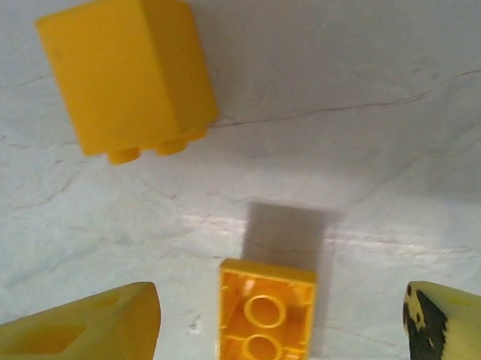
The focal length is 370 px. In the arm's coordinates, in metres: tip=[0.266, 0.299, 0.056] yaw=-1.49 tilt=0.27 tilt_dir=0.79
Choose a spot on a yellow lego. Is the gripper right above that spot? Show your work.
Yellow lego: at (125, 52)
Going straight down, the gripper lands at: (300, 230)
Error right in the image ≈ -0.041 m
Error up in the image ≈ 0.063 m
Image right, in the arm's axes = (cos(yaw), sin(yaw)) = (cos(-1.49), sin(-1.49)) = (0.081, -0.997)
Image up, in the arm's axes = (-sin(yaw), cos(yaw)) = (0.997, 0.081)
Move = error right · image right + error up · image up = -0.041 · (0.081, -0.997) + 0.063 · (0.997, 0.081) = (0.059, 0.046) m
Target = tip + move = (0.266, 0.299) + (0.059, 0.046) = (0.325, 0.345) m
Length of the move = √(0.059² + 0.046²) = 0.075 m
Lined up (within 0.02 m)? 0.075 ≥ 0.02, so no
